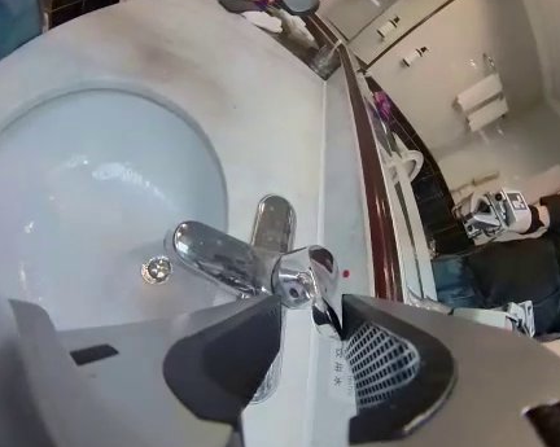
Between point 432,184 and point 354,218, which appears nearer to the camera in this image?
point 354,218

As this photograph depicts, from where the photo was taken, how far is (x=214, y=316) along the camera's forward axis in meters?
0.079

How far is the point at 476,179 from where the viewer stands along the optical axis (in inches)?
42.19

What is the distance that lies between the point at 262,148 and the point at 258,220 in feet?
0.446

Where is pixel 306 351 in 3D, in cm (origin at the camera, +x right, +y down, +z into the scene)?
(3.1, 17.6, 24.8)

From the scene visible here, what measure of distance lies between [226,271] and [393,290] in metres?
0.173

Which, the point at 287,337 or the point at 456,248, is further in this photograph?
the point at 456,248

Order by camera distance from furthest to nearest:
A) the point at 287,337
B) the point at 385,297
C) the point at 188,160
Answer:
the point at 188,160, the point at 287,337, the point at 385,297

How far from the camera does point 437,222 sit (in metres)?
1.384

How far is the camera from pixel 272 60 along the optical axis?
1.504 feet

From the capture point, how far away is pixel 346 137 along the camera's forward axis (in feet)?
1.231

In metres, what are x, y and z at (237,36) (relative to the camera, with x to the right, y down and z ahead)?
(-0.137, -0.503, 0.400)

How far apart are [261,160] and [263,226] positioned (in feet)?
0.383

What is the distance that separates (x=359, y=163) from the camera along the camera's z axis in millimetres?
309

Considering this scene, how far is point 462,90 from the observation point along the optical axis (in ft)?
2.631

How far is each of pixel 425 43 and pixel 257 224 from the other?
4.704 feet

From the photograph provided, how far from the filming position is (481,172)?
103.4cm

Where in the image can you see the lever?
(305, 276)
